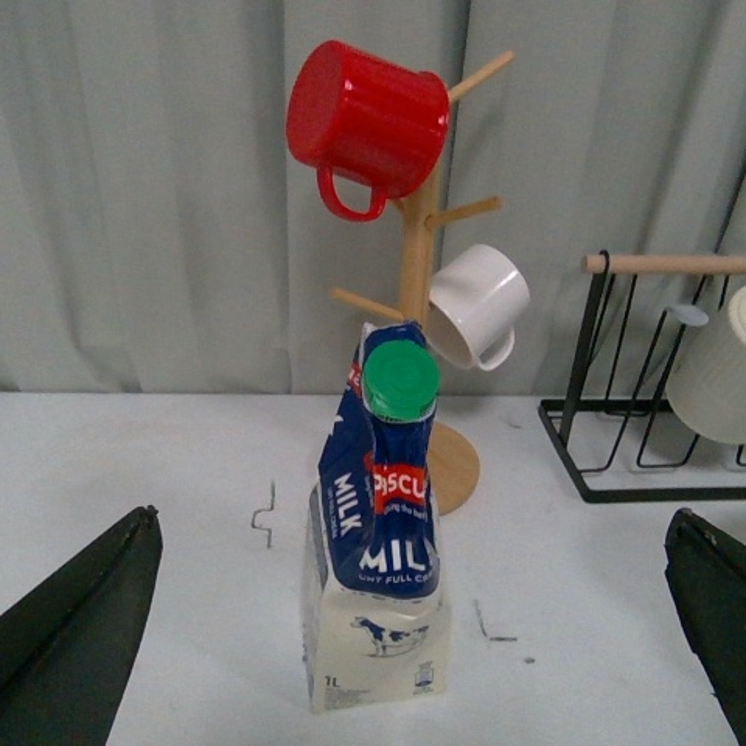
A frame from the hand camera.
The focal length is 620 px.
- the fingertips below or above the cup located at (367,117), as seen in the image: below
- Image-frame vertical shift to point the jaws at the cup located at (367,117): up
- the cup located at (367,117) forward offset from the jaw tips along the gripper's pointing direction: 27.2 cm
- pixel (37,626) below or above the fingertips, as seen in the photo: below
